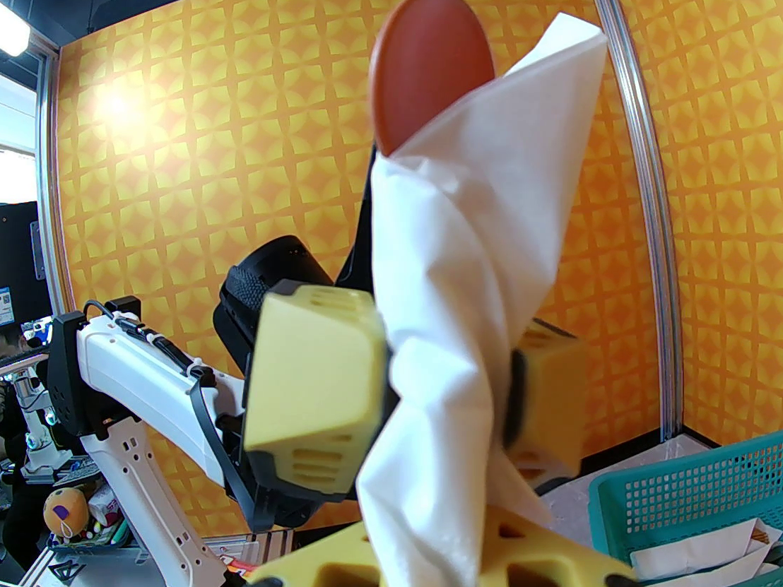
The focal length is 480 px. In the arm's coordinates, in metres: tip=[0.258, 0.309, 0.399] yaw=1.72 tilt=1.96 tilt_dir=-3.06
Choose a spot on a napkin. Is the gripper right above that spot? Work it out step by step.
Napkin: pixel (470, 241)
Spot straight below the gripper: (444, 513)
Offset right in the picture: about 0.012 m
Offset up in the picture: about -0.006 m (measured parallel to the ground, though from here the point appears above the landing spot)
Picture right, in the arm's axes = (cos(yaw), sin(yaw)) = (cos(1.72), sin(1.72)) = (-0.149, 0.989)
Picture up, in the arm's axes = (-sin(yaw), cos(yaw)) = (-0.989, -0.149)
Move = offset right * picture right + offset up * picture up = 0.012 * (-0.149, 0.989) + (-0.006) * (-0.989, -0.149) = (0.004, 0.013) m
New position = tip + move = (0.258, 0.309) + (0.004, 0.013) = (0.262, 0.322) m
Distance to move = sqrt(0.004^2 + 0.013^2) = 0.014 m
Lined up (within 0.02 m)? 0.014 < 0.02, so yes
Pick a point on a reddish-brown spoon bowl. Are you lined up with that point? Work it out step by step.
Reddish-brown spoon bowl: pixel (431, 73)
Spot straight below the gripper: (444, 513)
Offset right in the picture: about 0.011 m (measured parallel to the ground, though from here the point appears left of the landing spot)
Offset up in the picture: about 0.003 m
Picture right, in the arm's axes = (cos(yaw), sin(yaw)) = (cos(1.72), sin(1.72)) = (-0.149, 0.989)
Picture up, in the arm's axes = (-sin(yaw), cos(yaw)) = (-0.989, -0.149)
Move = offset right * picture right + offset up * picture up = 0.011 * (-0.149, 0.989) + 0.003 * (-0.989, -0.149) = (-0.005, 0.010) m
New position = tip + move = (0.258, 0.309) + (-0.005, 0.010) = (0.253, 0.319) m
Distance to move = sqrt((-0.005)^2 + 0.010^2) = 0.011 m
Lined up (within 0.02 m)? 0.011 < 0.02, so yes
